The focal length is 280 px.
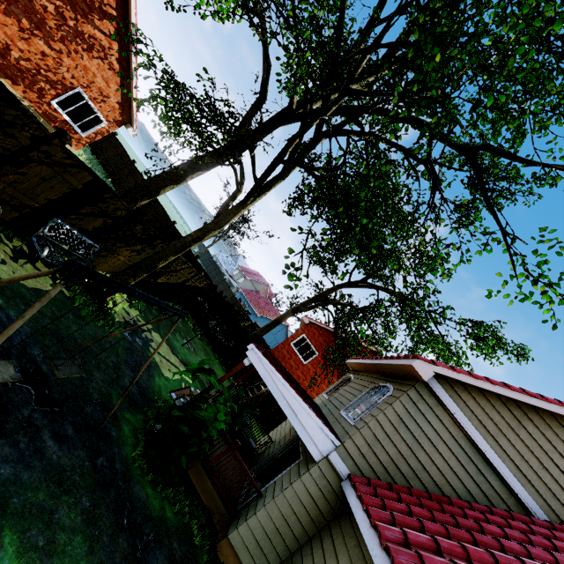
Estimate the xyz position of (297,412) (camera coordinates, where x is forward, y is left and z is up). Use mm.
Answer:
(6969, -381, -3234)

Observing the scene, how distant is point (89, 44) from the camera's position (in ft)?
37.6

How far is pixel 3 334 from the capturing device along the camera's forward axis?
257 centimetres

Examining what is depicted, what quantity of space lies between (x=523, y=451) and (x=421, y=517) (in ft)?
11.2

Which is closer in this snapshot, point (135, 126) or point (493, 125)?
point (493, 125)

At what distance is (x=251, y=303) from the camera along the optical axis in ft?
155

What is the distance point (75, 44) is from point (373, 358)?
16981 mm

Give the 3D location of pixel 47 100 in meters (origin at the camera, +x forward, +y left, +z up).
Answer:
(12.13, 10.10, 7.79)

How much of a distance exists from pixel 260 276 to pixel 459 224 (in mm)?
58192

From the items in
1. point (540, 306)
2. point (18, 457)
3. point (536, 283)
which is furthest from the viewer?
point (540, 306)

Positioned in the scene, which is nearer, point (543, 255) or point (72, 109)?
point (543, 255)

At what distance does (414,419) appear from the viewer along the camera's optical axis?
6824 mm

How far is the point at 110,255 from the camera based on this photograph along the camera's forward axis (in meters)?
9.53

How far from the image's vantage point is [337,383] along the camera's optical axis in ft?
46.1

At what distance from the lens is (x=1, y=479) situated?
345 cm

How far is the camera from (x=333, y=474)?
6559 mm

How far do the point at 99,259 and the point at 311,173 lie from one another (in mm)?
7430

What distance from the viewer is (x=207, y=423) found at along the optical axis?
6.11 m

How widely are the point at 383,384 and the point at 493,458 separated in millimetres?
2920

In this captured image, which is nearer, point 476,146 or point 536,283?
point 536,283

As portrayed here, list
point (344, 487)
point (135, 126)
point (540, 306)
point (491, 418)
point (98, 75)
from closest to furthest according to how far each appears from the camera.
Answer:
point (344, 487) → point (491, 418) → point (540, 306) → point (98, 75) → point (135, 126)

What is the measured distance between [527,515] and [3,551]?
911cm

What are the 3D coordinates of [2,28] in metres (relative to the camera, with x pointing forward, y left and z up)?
(9.77, 9.70, 8.78)
